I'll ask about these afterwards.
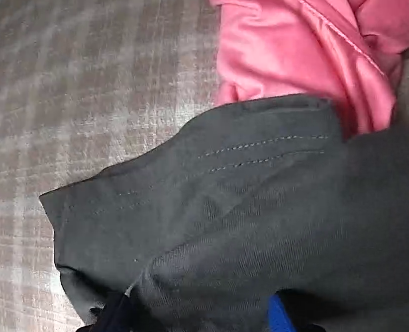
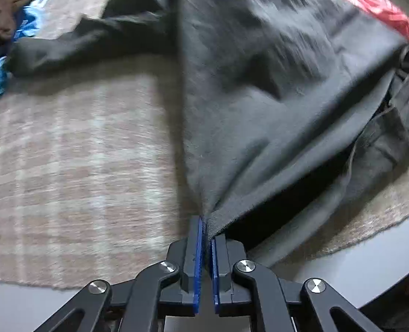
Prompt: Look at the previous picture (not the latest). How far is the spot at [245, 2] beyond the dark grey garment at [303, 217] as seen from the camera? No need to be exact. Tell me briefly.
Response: Estimated 1 inch.

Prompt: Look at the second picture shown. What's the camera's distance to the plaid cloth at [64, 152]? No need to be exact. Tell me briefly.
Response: Approximately 7 inches.

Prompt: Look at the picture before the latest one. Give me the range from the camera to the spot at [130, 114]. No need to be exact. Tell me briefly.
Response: Roughly 7 inches from the viewpoint.

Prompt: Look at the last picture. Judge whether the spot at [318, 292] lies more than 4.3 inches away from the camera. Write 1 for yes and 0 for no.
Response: 0

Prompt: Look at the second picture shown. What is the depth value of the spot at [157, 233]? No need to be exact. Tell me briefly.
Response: Looks like 7 inches.

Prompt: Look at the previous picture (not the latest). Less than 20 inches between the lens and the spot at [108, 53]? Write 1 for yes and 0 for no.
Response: 1

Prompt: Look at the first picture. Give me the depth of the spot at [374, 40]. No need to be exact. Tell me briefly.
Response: 5 inches.

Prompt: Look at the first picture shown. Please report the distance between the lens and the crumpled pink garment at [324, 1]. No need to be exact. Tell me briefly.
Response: Depth: 5 inches.

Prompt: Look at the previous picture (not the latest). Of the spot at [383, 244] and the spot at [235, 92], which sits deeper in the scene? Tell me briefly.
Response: the spot at [235, 92]

